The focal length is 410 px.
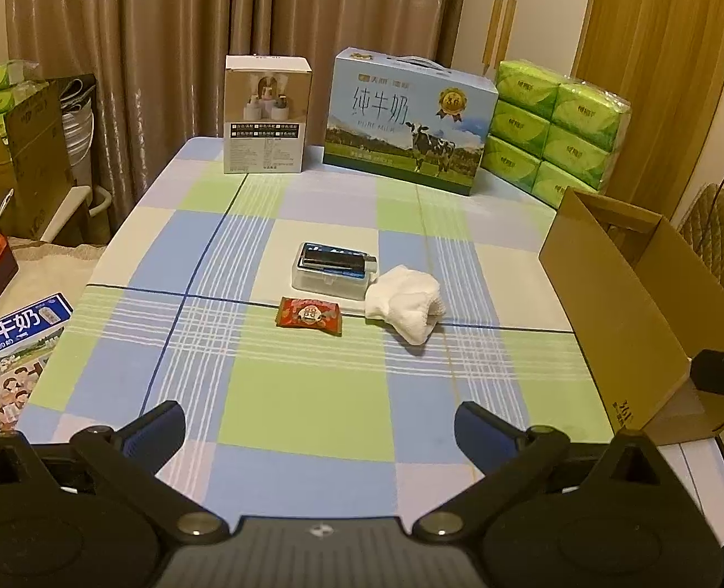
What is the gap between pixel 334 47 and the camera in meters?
1.288

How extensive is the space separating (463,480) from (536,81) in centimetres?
68.2

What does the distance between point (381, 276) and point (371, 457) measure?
21.5cm

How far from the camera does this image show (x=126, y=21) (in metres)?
1.083

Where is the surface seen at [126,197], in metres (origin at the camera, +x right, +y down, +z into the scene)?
(-0.979, -0.418, 1.513)

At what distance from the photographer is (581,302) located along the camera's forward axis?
1.551 feet

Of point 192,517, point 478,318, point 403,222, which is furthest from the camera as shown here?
point 403,222

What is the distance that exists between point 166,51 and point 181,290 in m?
1.323

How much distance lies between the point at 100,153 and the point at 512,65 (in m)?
1.496

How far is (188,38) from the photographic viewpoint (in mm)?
1189

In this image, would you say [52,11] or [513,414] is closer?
[513,414]

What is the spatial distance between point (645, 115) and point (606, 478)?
39.61 inches

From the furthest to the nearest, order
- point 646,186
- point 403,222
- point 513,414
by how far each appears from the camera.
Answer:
point 646,186
point 403,222
point 513,414

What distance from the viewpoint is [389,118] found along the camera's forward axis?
2.110ft

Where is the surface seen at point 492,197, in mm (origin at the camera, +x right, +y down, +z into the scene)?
(245, -178, 732)

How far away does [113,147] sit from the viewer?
1357 mm

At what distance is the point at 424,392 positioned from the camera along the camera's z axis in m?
0.383

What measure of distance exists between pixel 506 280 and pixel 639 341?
218mm

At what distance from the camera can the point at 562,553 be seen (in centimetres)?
4.9

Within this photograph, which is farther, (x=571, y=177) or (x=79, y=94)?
(x=79, y=94)

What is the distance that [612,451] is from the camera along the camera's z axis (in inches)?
2.98

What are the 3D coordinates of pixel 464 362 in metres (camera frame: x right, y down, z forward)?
(0.107, 0.070, 0.421)

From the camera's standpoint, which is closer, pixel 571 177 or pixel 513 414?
pixel 513 414
